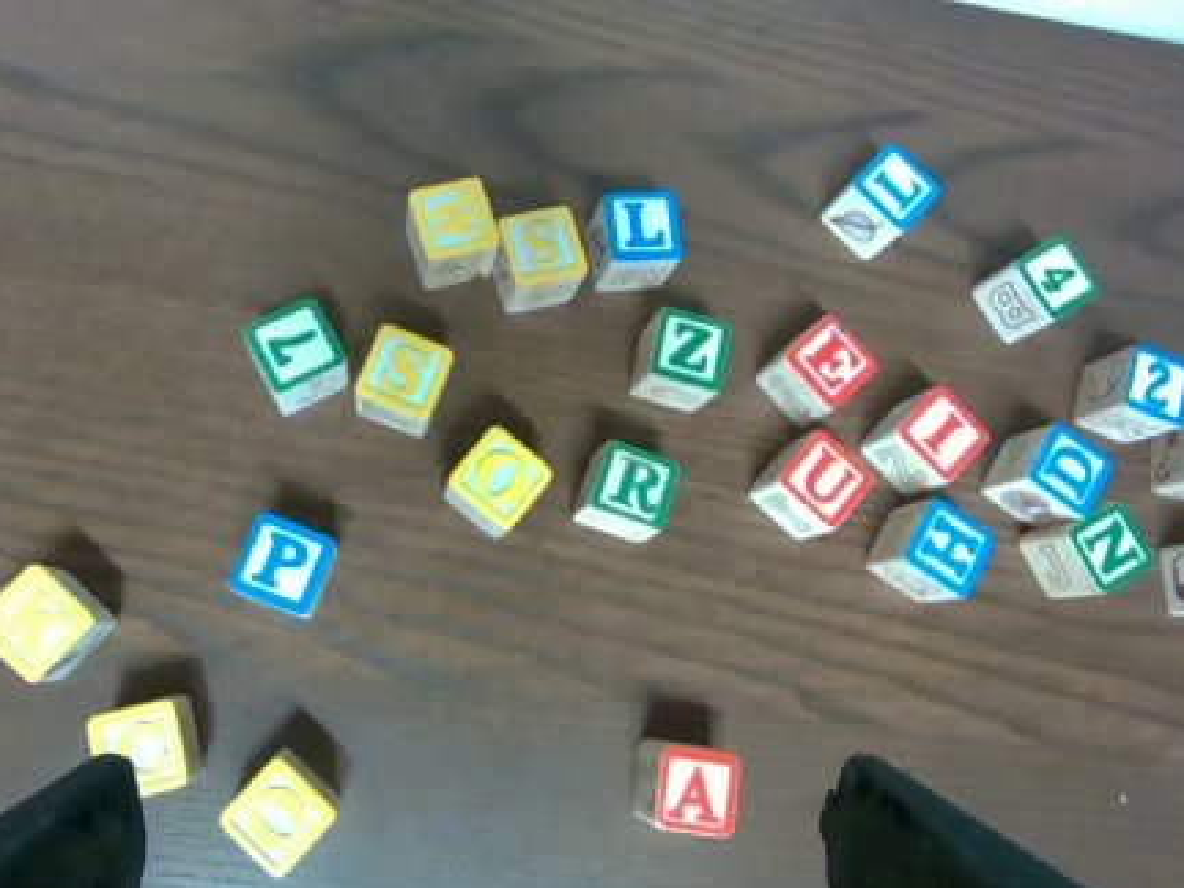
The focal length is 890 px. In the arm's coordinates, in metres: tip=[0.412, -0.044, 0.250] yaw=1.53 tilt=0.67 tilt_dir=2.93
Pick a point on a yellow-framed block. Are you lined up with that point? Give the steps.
Yellow-framed block: pixel (500, 481)
Spot straight below the gripper: (383, 715)
Offset right in the image ≈ 0.039 m
Offset up in the image ≈ 0.088 m
Image right, in the arm's axes = (cos(yaw), sin(yaw)) = (cos(1.53), sin(1.53)) = (0.041, 0.999)
Image up, in the arm's axes = (-sin(yaw), cos(yaw)) = (-0.999, 0.041)
Move = offset right × image right + offset up × image up = 0.039 × (0.041, 0.999) + 0.088 × (-0.999, 0.041) = (-0.086, 0.043) m
Target = tip + move = (0.412, -0.044) + (-0.086, 0.043) = (0.326, -0.001) m
Length of the move = √((-0.086)² + 0.043²) = 0.096 m
Lined up (within 0.02 m)? 0.096 ≥ 0.02, so no
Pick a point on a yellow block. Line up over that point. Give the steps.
Yellow block: pixel (146, 730)
Spot straight below the gripper: (383, 715)
Offset right in the image ≈ -0.083 m
Offset up in the image ≈ -0.004 m
Image right, in the arm's axes = (cos(yaw), sin(yaw)) = (cos(1.53), sin(1.53)) = (0.041, 0.999)
Image up, in the arm's axes = (-sin(yaw), cos(yaw)) = (-0.999, 0.041)
Move = offset right × image right + offset up × image up = -0.083 × (0.041, 0.999) + (-0.004) × (-0.999, 0.041) = (0.001, -0.083) m
Target = tip + move = (0.412, -0.044) + (0.001, -0.083) = (0.413, -0.127) m
Length of the move = √(0.001² + (-0.083)²) = 0.083 m
Lined up before the move (within 0.02 m)? 0.083 ≥ 0.02, so no
